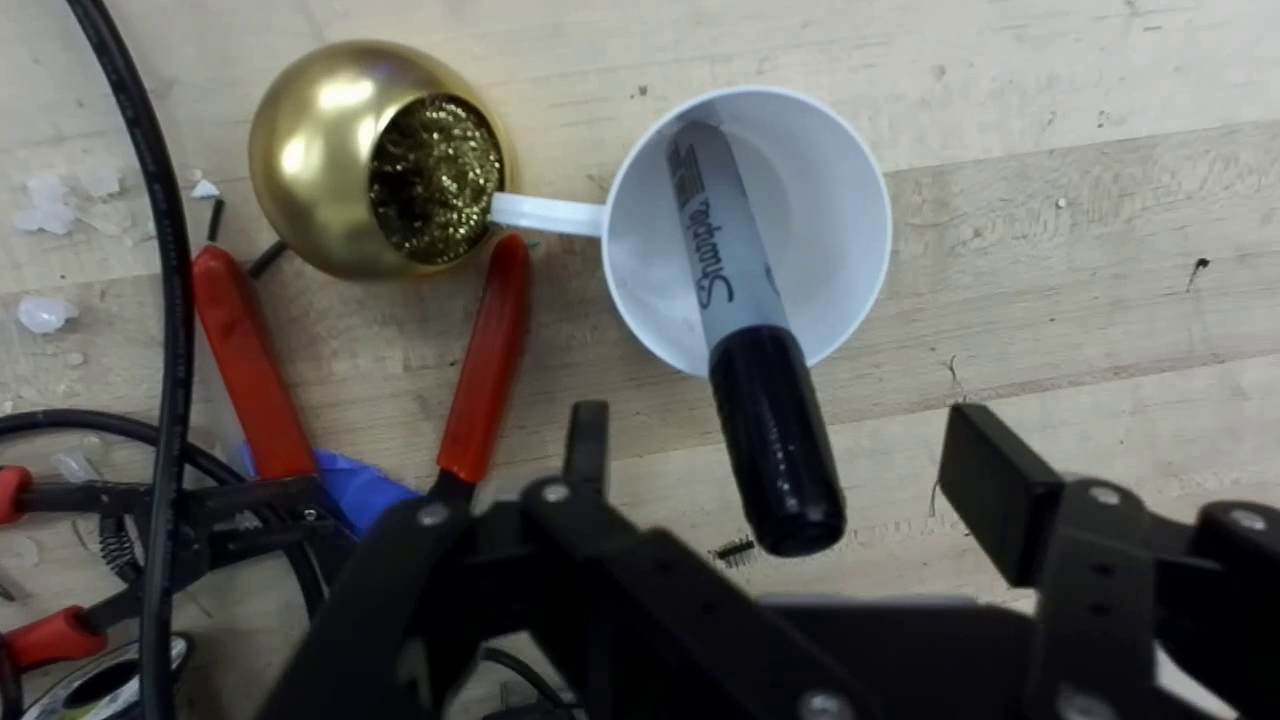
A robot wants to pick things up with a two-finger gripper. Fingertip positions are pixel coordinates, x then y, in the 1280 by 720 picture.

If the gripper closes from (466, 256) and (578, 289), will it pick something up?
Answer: No

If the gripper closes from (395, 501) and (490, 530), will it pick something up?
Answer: No

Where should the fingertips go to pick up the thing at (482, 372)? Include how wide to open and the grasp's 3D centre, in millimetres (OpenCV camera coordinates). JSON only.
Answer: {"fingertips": [[439, 357], [538, 387]], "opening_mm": 36, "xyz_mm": [-55, 4, 262]}

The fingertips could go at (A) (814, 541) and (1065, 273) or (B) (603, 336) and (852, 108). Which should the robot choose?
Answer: B

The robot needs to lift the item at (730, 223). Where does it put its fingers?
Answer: [[616, 351], [844, 100]]

